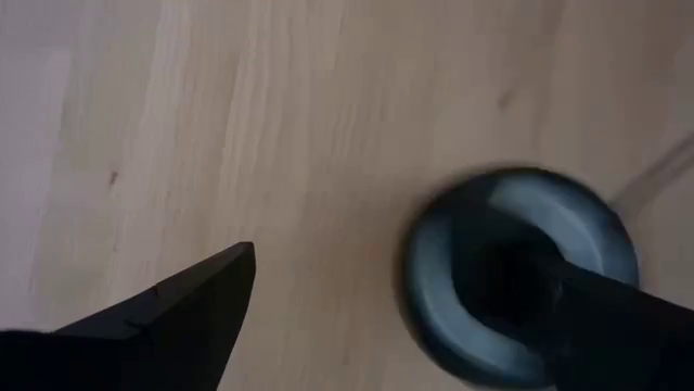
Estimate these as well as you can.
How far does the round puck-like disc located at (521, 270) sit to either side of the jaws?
right: 3.8 centimetres

